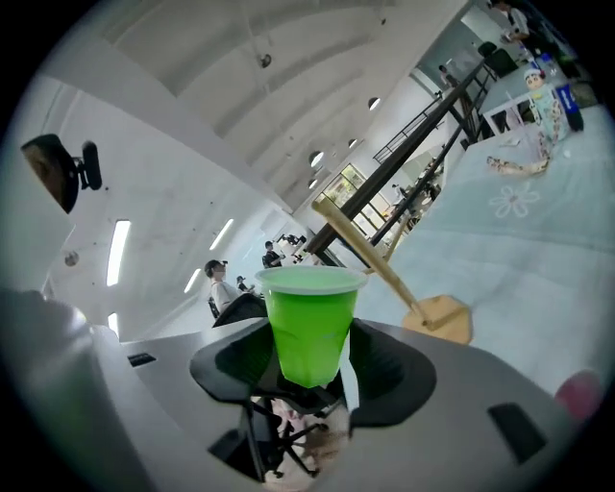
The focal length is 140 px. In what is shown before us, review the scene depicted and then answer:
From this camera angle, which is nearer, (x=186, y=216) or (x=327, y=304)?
(x=327, y=304)

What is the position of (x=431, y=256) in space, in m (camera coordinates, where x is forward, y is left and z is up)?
(0.374, -0.370, -0.024)

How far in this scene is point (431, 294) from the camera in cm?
29.4

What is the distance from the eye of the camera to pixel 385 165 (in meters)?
0.652

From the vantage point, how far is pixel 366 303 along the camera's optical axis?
0.481 m

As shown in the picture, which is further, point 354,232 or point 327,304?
point 354,232

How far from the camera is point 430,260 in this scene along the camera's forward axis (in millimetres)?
366

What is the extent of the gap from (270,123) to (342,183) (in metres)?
4.183

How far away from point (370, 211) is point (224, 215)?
18.237ft

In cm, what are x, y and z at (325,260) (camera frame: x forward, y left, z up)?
(72.0, -6.8, -6.3)

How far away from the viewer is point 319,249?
0.696 m

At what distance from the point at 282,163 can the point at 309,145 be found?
1311mm

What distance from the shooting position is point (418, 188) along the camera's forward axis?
2.331ft

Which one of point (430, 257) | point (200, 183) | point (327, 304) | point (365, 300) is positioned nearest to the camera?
point (327, 304)

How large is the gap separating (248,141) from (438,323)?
170.14 inches

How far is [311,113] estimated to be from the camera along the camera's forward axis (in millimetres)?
3519

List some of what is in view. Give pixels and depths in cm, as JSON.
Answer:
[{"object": "green cup", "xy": [310, 323], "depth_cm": 8.6}, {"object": "mug tree", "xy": [371, 252], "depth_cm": 18.9}]

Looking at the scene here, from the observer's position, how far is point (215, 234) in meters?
4.618
